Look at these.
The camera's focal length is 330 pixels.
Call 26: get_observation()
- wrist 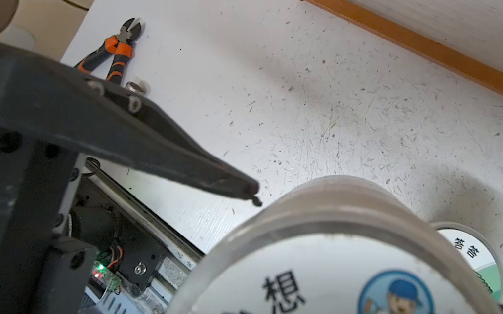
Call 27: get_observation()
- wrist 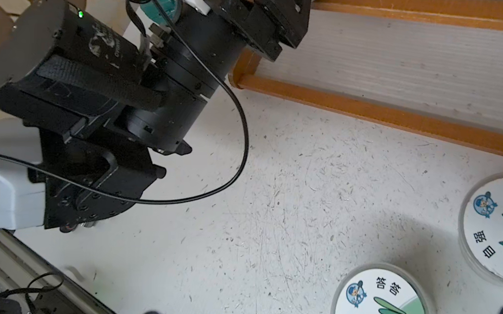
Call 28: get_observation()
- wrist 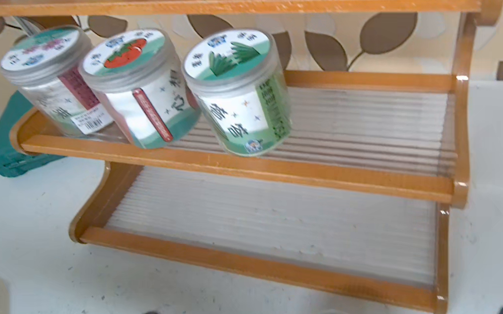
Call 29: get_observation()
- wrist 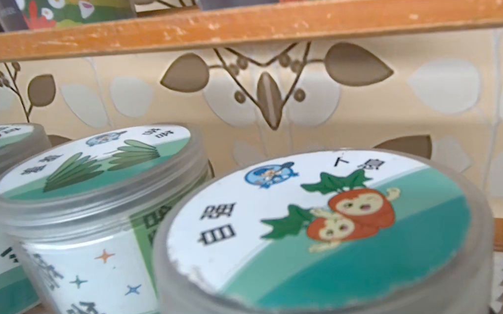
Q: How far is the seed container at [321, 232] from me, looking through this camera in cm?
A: 6.5
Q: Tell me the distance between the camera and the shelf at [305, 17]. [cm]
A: 8.4
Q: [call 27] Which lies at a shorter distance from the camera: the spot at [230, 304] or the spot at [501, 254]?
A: spot at [501, 254]
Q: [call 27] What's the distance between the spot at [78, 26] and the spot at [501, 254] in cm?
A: 32.2
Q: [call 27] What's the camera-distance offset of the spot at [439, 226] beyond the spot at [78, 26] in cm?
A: 10.2
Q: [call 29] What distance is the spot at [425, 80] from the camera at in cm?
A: 35.8
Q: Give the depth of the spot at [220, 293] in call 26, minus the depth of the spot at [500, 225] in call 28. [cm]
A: -27.7
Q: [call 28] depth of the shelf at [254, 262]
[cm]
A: 43.2
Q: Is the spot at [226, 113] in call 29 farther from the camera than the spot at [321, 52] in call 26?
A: Yes.
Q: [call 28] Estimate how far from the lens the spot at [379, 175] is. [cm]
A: 27.0
